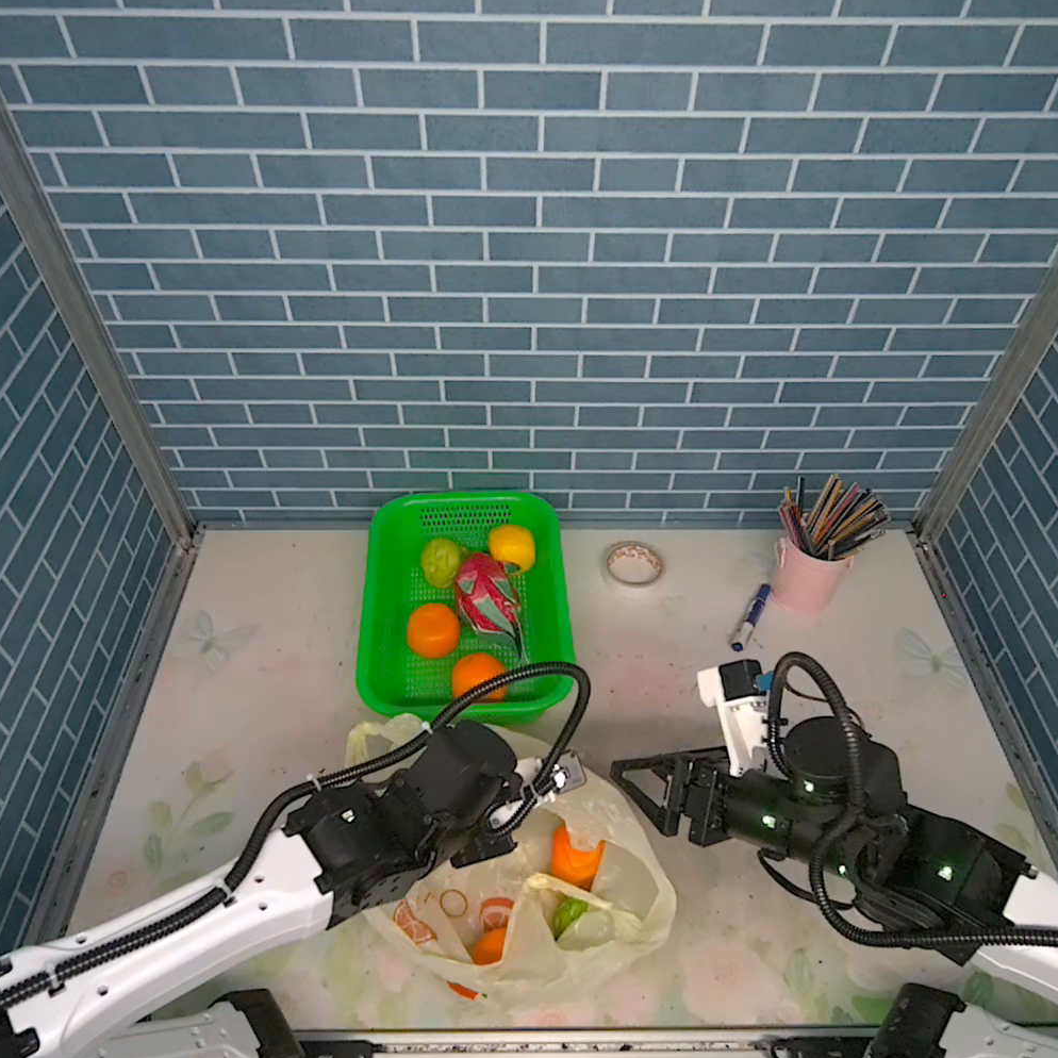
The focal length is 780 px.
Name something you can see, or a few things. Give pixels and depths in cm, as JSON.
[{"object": "yellow green pear", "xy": [442, 560], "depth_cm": 110.9}, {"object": "tape roll", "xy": [632, 564], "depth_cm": 118.8}, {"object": "pink pencil cup", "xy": [803, 584], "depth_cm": 110.6}, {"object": "coloured pencils bunch", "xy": [833, 525], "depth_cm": 107.6}]
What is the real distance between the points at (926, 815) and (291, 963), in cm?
64.1
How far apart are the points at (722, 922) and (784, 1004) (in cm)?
9.6
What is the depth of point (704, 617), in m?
1.124
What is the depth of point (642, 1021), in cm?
79.5
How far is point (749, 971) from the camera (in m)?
0.826
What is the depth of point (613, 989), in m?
0.808
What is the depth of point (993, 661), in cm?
112.4
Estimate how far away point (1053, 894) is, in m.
0.502
